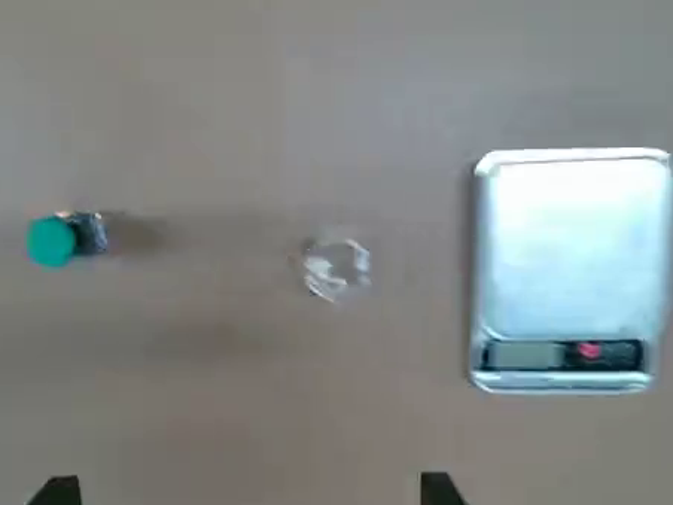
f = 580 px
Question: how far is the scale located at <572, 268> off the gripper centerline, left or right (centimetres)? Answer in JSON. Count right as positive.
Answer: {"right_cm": 23.5}

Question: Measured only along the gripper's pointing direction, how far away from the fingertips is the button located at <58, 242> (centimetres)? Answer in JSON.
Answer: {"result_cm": 28.7}

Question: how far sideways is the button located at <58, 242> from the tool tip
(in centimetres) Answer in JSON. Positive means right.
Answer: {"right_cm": -16.6}

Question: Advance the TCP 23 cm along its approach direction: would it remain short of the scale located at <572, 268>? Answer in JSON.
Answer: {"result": true}

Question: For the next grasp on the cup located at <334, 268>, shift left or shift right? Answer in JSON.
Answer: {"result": "right"}

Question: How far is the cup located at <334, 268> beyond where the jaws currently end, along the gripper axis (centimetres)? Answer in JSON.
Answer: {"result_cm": 35.1}

